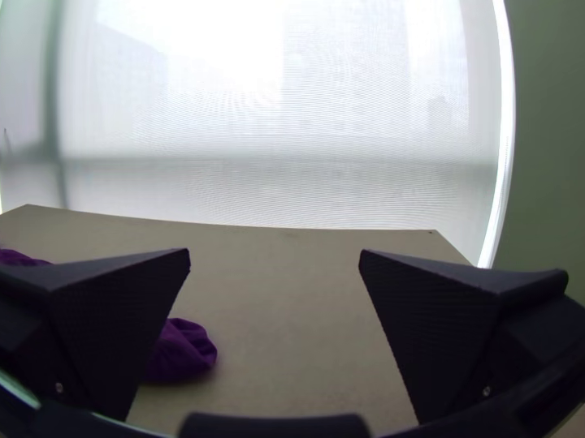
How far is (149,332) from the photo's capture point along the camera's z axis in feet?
0.245

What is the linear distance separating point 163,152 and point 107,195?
0.239 m

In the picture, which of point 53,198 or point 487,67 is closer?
point 487,67

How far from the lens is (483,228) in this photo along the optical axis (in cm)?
66.1

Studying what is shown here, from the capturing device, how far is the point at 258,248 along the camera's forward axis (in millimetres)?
478

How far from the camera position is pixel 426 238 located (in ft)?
1.675

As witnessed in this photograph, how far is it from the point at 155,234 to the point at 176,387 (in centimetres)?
37.7

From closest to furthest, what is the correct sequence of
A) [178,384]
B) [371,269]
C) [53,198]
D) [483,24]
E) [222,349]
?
[371,269] → [178,384] → [222,349] → [483,24] → [53,198]

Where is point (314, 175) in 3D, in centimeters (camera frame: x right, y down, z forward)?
(4.9, -9.8, 62.8)

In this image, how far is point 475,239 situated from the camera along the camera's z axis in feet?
2.207

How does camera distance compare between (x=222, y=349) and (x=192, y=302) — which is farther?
(x=192, y=302)

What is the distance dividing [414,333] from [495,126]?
0.749 meters

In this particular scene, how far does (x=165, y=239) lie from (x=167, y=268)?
450mm

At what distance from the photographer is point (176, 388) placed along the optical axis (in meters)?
0.194

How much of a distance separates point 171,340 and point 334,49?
0.607m

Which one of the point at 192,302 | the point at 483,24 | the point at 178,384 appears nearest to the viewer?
the point at 178,384

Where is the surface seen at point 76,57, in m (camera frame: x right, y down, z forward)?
(-0.633, -0.453, 0.529)

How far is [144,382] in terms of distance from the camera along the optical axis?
19.0cm

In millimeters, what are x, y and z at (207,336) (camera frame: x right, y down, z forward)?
(-86, 125, 266)

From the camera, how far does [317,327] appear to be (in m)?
0.289

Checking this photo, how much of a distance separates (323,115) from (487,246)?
0.604 meters

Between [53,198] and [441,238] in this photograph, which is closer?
[441,238]

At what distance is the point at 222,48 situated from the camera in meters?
0.532
